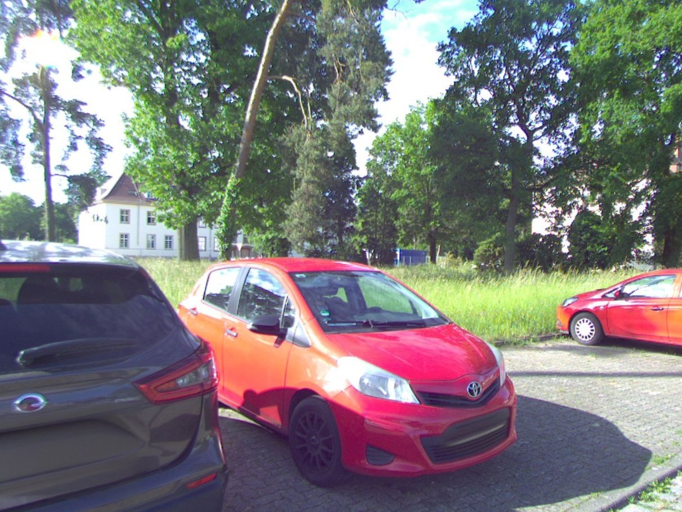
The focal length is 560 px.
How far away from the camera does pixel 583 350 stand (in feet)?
30.2

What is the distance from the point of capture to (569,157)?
30894 millimetres

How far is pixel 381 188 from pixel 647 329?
44.9 metres

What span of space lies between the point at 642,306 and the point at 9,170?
4305cm

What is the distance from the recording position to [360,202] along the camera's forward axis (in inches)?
2233

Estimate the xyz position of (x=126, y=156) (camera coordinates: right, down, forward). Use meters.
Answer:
(-11.54, -5.17, 31.06)

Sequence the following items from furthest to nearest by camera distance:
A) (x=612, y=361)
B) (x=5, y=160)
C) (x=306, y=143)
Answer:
(x=5, y=160), (x=306, y=143), (x=612, y=361)

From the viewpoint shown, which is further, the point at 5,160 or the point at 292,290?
the point at 5,160

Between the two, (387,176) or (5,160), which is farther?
(387,176)

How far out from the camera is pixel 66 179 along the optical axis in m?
40.8

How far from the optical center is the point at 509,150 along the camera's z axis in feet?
93.9

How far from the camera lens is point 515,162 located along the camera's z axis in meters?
29.2

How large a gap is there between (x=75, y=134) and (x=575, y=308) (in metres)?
41.5

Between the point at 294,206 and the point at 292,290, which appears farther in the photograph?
the point at 294,206

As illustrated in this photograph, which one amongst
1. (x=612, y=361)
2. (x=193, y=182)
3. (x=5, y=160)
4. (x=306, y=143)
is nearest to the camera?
(x=612, y=361)

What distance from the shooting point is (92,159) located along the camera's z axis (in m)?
41.6

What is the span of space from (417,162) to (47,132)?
34157 millimetres

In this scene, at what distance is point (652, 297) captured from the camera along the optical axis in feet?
30.4

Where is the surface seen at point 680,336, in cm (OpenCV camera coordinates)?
(558, 128, 891)

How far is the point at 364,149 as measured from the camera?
55184 mm

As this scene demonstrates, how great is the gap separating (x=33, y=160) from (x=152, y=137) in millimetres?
16975

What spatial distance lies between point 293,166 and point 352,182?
31283mm

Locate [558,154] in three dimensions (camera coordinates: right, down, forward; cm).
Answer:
(1235, -552, 3111)
